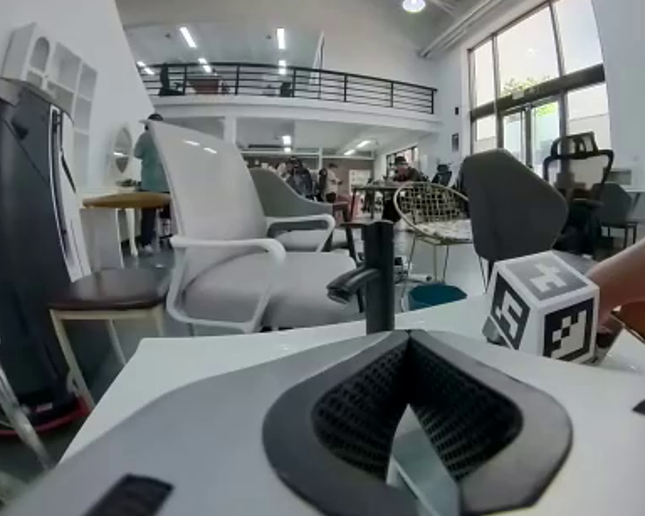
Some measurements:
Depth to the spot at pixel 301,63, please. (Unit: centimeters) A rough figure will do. 456 cm.
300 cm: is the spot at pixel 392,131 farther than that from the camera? Yes.
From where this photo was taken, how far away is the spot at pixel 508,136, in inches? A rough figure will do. 138 in.
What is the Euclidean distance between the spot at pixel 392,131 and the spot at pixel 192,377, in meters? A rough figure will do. 6.06 m.
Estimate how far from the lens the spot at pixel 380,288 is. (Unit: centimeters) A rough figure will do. 32 cm.
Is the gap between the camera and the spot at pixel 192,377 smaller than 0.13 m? No.
